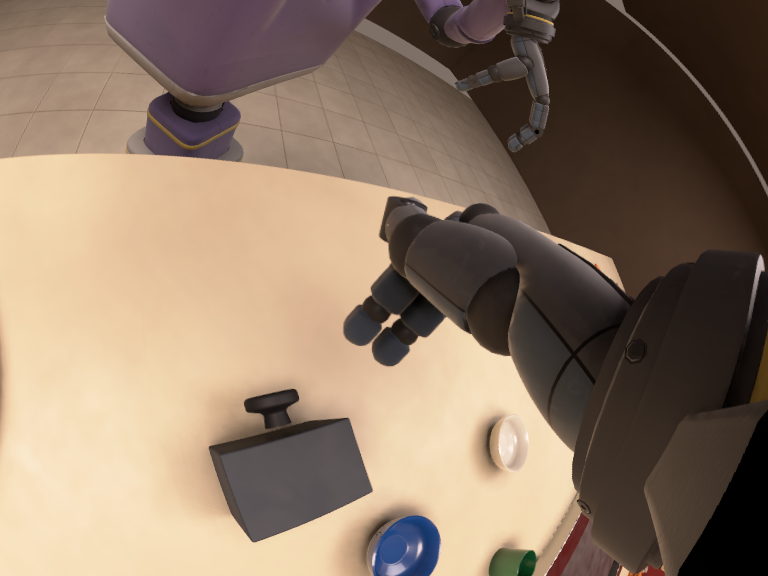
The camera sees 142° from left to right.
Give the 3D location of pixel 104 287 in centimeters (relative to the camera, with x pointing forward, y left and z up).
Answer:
(20.8, 26.4, 0.0)

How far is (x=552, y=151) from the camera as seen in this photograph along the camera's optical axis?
445.7 cm

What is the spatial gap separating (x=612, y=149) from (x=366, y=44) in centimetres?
409.0

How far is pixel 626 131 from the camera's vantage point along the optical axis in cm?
340.2

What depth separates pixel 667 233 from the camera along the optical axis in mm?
3154

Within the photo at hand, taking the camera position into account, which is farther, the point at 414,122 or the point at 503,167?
the point at 503,167

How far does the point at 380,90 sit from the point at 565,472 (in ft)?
11.44

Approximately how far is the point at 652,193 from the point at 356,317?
532.1 cm

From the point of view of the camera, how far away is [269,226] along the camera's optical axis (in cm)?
35.6

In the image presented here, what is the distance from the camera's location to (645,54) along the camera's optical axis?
8.979 ft

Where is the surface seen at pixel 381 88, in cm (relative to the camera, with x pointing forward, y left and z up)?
(290.8, 2.7, 218.9)

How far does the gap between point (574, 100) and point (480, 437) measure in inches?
231.74

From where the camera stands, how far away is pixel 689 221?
2.85 m

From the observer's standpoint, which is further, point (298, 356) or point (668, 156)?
point (668, 156)

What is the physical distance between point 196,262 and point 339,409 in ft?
0.72

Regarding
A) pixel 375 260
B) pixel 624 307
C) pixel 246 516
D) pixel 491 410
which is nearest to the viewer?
pixel 624 307

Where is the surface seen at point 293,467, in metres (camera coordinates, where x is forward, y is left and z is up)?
(0.192, 0.066, -0.131)

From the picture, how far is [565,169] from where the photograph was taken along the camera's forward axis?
170.50 inches

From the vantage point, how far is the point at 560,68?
157.55 inches

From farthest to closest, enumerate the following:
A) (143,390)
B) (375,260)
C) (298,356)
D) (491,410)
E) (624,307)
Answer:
(491,410)
(375,260)
(298,356)
(143,390)
(624,307)

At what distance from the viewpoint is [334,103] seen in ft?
7.25

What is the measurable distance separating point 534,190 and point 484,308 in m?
5.69
